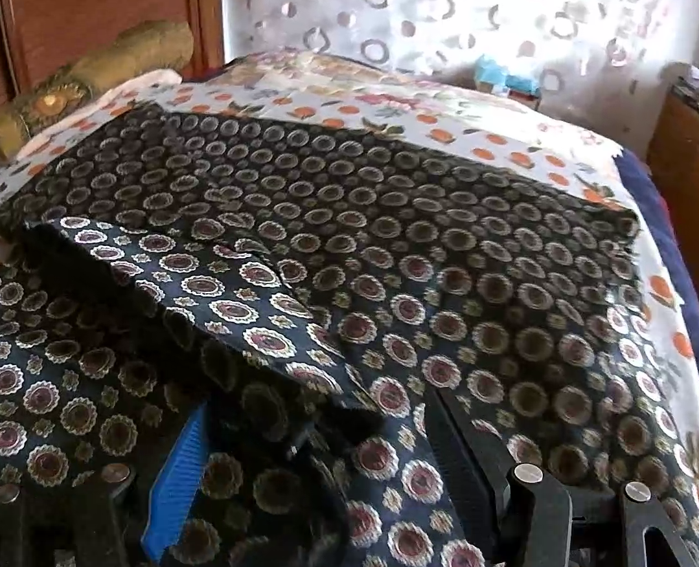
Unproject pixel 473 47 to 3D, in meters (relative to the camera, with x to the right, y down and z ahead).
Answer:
(0.638, -1.176, 1.706)

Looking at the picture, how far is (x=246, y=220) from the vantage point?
0.693 ft

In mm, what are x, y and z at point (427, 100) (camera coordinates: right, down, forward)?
(258, -586, 1189)

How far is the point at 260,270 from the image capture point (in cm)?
18.1

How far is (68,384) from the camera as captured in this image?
0.132 m

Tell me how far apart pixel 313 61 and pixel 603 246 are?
1335mm

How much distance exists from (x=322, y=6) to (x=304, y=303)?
214.8cm

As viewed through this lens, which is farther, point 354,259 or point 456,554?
point 354,259

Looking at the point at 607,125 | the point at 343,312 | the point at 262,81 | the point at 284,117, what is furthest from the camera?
the point at 607,125

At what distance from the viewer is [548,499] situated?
0.213 feet

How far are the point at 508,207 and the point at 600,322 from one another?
0.093 meters

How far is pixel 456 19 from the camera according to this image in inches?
64.36

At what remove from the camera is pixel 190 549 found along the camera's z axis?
103mm

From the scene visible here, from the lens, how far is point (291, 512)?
0.376 feet

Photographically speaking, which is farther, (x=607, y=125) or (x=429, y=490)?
(x=607, y=125)

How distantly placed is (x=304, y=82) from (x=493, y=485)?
128.3 cm

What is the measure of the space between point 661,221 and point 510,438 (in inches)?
43.90

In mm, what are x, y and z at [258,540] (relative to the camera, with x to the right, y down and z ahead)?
(-28, 82, 108)

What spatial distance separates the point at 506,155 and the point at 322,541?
13.08 inches

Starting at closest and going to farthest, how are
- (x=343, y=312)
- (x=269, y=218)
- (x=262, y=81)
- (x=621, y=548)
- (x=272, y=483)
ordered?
(x=621, y=548) → (x=272, y=483) → (x=343, y=312) → (x=269, y=218) → (x=262, y=81)

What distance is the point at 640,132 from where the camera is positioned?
1.645 meters

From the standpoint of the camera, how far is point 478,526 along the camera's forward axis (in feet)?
0.230

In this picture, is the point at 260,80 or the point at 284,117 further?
the point at 260,80
